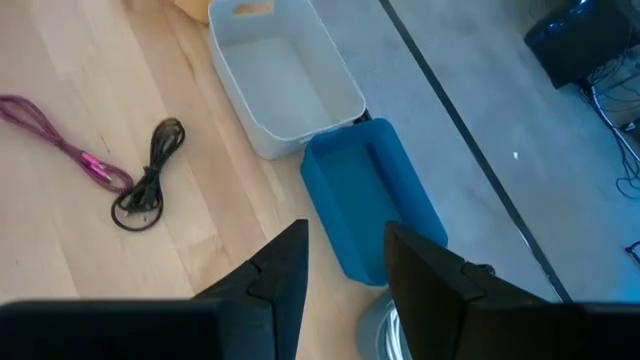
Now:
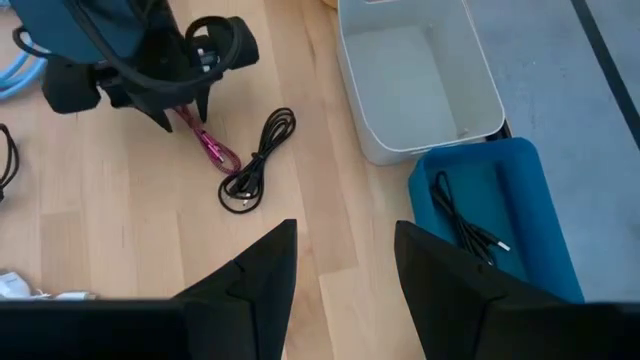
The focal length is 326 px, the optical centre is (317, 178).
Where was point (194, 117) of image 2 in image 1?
[65, 138]
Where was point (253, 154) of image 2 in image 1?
[145, 168]
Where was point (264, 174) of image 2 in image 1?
[161, 185]
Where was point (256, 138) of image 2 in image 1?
[145, 152]
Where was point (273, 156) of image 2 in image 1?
[167, 166]
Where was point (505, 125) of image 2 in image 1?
[367, 113]
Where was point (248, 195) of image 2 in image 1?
[148, 208]
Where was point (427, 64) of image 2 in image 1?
[297, 70]
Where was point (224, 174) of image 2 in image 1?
[115, 194]
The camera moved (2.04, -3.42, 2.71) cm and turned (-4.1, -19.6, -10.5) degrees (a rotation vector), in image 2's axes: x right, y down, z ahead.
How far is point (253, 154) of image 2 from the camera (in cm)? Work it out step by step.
Match in image 1: (145, 168)
Lens distortion: small
Corrected for the turn = (145, 168) rotated by (4.1, 19.6, 10.5) degrees = (275, 128)
Disparity in y = 128 - 154 = -26 px
Pixels from centre = 128 - 178 = -50 px
Depth = (focal length * move down - pixels from centre * move ahead) / disparity = (326 * (-3.42) - (-50) * 2.71) / (-26) = (-1114.92 - (-135.5)) / (-26) = -979.42 / (-26) = 37.7 cm
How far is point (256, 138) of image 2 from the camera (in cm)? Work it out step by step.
Match in image 1: (145, 152)
Lens distortion: small
Corrected for the turn = (145, 152) rotated by (4.1, 19.6, 10.5) degrees = (277, 114)
Disparity in y = 114 - 138 = -24 px
Pixels from centre = 114 - 178 = -64 px
Depth = (focal length * move down - pixels from centre * move ahead) / disparity = (326 * (-3.42) - (-64) * 2.71) / (-24) = (-1114.92 - (-173.44)) / (-24) = -941.48 / (-24) = 39.2 cm
